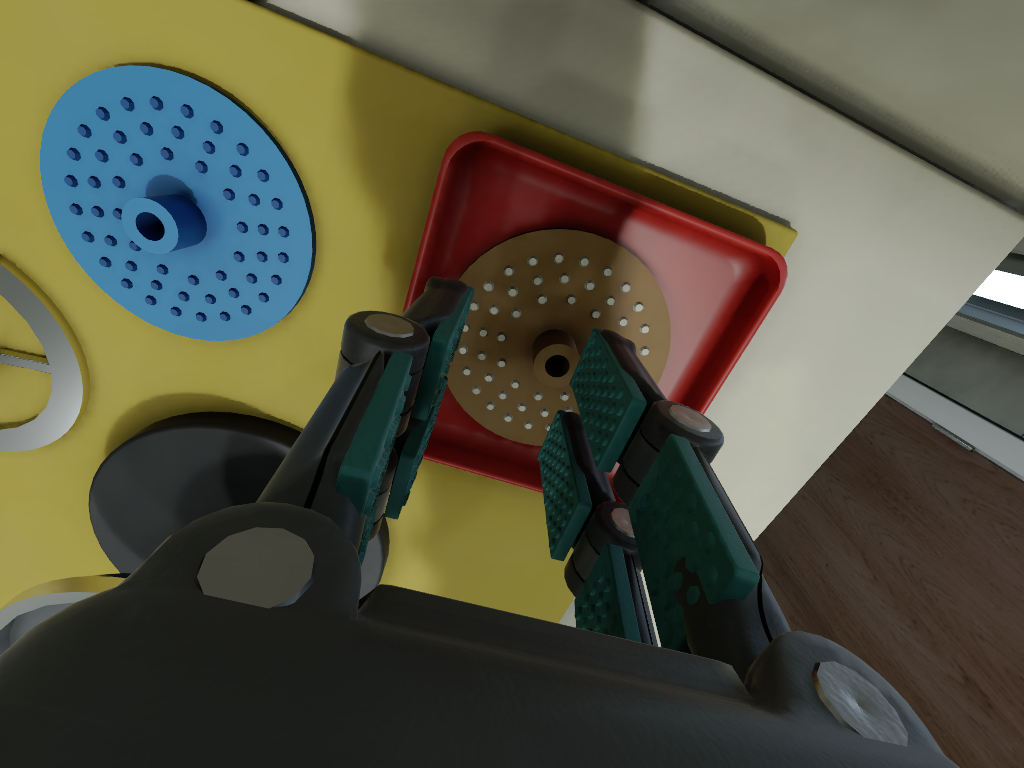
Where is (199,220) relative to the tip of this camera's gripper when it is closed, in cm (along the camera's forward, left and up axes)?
(3.4, 11.1, 6.5)

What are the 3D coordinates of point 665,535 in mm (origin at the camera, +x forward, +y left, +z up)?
(75, -26, -25)

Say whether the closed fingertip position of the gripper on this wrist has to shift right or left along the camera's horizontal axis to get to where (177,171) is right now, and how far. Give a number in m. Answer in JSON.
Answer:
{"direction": "left", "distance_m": 0.116}

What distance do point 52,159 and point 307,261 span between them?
3.50 inches

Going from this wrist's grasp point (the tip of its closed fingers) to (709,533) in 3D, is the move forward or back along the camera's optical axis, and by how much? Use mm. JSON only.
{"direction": "back", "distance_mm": 65}

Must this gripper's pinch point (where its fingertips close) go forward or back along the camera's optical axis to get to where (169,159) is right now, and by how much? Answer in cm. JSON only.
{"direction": "forward", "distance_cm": 2.8}

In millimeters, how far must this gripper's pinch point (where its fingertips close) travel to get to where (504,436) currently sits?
76

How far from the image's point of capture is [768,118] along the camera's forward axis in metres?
0.162

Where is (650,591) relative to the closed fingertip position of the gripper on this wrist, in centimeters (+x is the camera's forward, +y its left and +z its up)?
(-5.5, -2.4, -2.8)

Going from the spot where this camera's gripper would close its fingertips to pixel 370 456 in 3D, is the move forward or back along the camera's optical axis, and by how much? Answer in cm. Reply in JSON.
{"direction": "back", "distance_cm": 7.6}

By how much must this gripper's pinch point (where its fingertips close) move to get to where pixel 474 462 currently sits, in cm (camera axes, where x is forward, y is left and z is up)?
(6.9, 1.5, -2.8)

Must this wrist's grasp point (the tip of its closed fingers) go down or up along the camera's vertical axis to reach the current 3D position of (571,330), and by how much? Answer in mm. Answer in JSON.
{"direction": "up", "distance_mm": 28}

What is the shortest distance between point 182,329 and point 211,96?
0.089 m

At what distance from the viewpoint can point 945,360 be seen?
38.63 inches

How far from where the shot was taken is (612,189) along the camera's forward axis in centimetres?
14.5

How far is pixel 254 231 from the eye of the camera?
6.61 inches

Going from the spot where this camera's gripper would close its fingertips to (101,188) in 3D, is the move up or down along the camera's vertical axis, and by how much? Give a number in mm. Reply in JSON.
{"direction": "up", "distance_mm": 76}

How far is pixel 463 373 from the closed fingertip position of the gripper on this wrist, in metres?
0.063

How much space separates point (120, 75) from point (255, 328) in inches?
3.50

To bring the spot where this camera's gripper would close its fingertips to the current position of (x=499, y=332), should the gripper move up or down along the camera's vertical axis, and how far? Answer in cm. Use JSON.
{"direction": "up", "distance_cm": 2.7}
